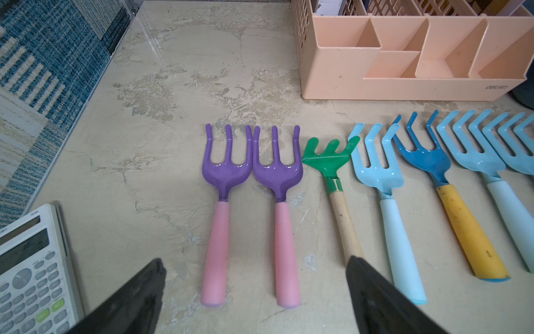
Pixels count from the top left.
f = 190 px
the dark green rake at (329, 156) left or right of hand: right
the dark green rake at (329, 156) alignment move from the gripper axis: right 10 cm; down 3 cm
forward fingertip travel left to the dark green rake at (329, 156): 19 cm
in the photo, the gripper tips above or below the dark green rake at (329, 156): below
